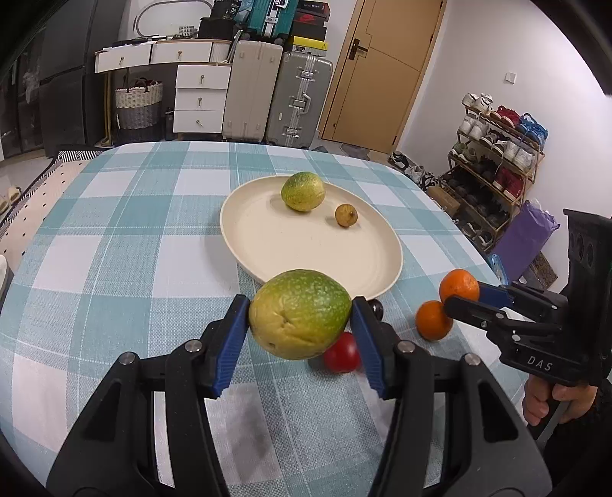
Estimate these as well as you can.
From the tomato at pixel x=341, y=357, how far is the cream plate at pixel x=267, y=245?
140 mm

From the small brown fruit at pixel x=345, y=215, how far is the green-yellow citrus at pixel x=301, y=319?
217 mm

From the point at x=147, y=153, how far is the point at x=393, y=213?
460 mm

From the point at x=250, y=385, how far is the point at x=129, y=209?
242 mm

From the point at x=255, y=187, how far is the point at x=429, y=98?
2652 mm

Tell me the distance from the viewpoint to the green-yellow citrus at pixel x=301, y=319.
98 mm

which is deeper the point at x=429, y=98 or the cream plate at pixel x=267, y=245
the point at x=429, y=98

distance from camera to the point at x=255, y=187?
298 mm

